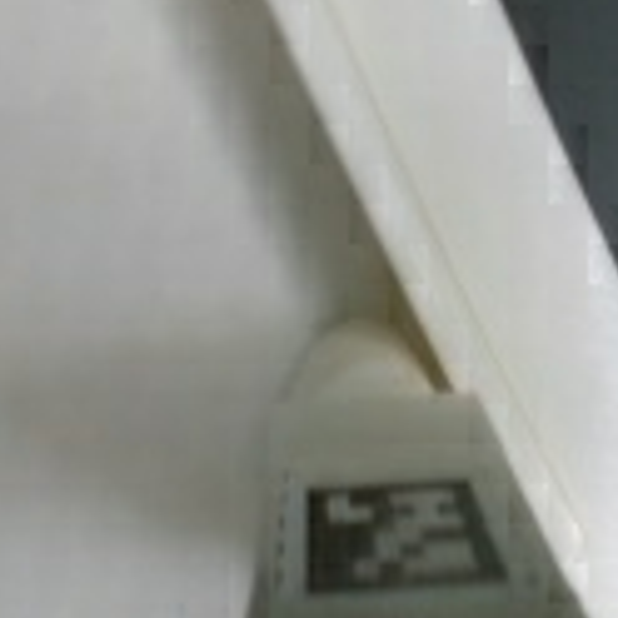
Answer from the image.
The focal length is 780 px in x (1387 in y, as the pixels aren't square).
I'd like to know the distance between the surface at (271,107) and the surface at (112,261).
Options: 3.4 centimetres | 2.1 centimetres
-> 3.4 centimetres
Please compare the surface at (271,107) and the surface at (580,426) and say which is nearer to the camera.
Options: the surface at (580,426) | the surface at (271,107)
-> the surface at (580,426)
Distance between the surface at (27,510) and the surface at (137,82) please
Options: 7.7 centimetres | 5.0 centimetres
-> 5.0 centimetres
